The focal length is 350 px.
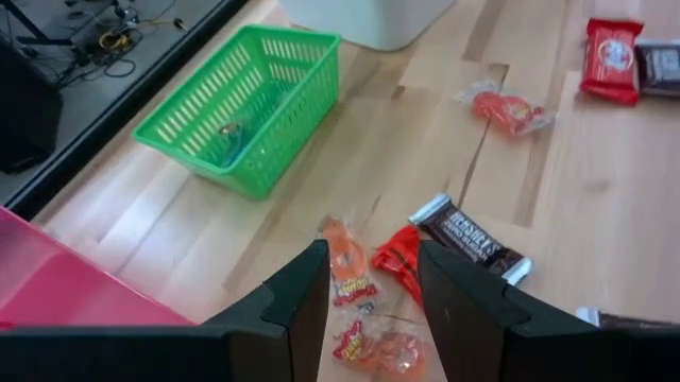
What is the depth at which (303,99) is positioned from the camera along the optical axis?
26.1cm

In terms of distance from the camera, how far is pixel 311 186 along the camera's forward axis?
0.885 feet

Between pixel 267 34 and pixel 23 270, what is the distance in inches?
11.32

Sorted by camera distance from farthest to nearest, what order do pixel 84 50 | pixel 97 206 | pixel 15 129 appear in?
pixel 84 50, pixel 15 129, pixel 97 206

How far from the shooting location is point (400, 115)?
0.29 m

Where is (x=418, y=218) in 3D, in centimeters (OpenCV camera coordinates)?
(5.0, 1.6, 22.9)

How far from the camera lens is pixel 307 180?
0.897 ft

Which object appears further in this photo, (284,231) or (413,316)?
(284,231)

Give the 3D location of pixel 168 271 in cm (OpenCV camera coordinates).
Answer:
(-13.0, 5.7, 25.5)

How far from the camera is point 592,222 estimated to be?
20.6 centimetres

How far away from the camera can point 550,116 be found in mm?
247

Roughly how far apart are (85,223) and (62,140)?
7.097ft

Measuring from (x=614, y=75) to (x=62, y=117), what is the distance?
269.0 centimetres

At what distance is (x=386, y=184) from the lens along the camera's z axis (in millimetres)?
255

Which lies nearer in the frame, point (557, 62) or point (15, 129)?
point (557, 62)

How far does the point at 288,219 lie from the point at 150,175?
157 mm

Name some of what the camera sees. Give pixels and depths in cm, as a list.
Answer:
- orange-red sweet (347, 270): 21.8 cm
- red wrapper (401, 258): 20.3 cm

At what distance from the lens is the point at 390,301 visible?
20.5 centimetres
